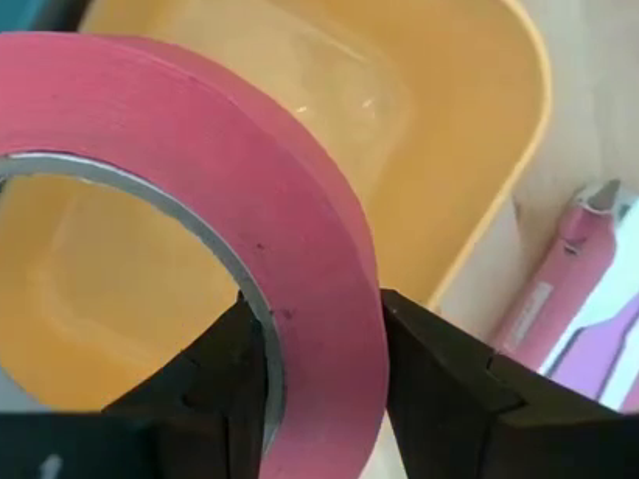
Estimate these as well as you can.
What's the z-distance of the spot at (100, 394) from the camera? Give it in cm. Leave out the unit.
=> 20.9
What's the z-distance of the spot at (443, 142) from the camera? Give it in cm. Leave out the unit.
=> 20.7
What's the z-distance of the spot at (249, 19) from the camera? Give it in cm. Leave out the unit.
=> 20.4
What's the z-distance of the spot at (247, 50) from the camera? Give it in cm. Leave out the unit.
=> 20.8
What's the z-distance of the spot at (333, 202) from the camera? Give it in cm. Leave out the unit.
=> 7.5
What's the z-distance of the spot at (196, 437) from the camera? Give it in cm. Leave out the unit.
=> 4.6
